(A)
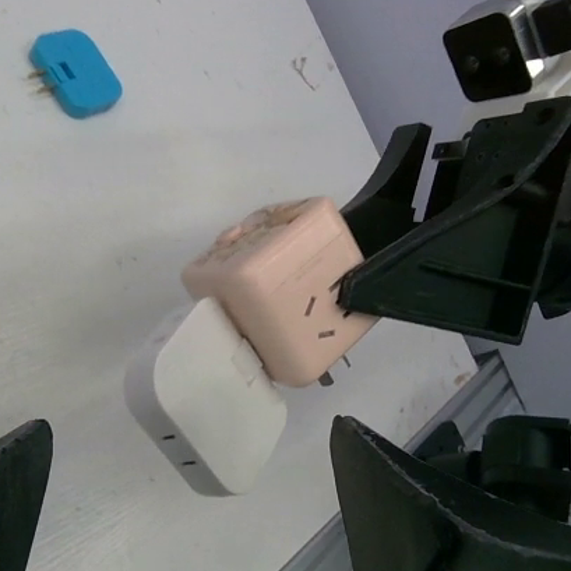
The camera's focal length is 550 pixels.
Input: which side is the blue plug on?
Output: left
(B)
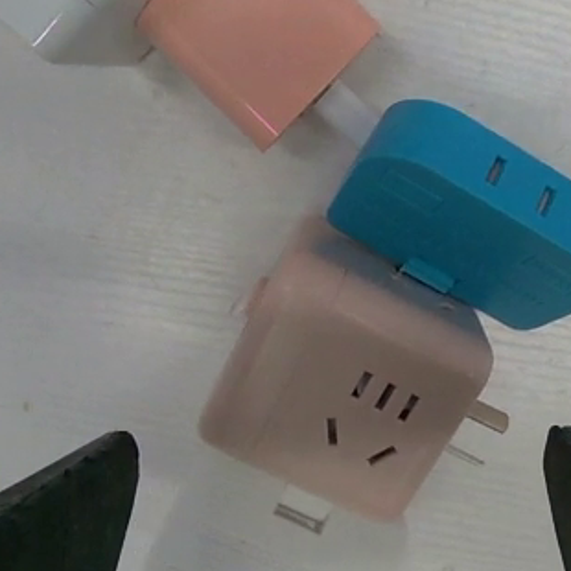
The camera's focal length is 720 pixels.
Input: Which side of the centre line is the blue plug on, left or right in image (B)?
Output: right
